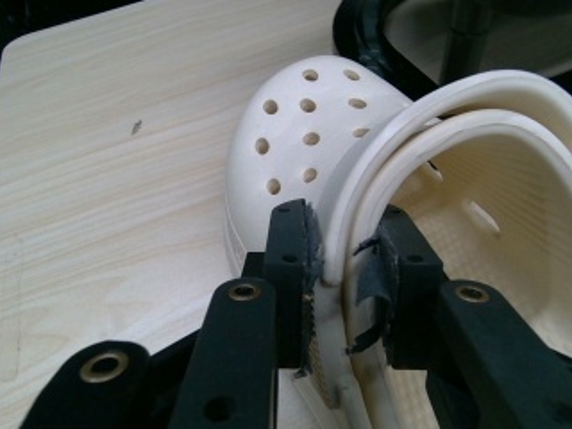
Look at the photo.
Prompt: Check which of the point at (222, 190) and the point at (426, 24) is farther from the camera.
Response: The point at (426, 24).

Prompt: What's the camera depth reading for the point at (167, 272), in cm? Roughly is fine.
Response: About 20 cm.

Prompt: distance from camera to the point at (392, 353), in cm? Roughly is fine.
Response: About 8 cm.

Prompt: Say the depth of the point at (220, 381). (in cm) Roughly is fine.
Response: About 5 cm.

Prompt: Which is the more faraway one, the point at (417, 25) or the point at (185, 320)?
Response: The point at (417, 25).

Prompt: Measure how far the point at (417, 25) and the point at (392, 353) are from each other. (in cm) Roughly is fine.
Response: About 31 cm.

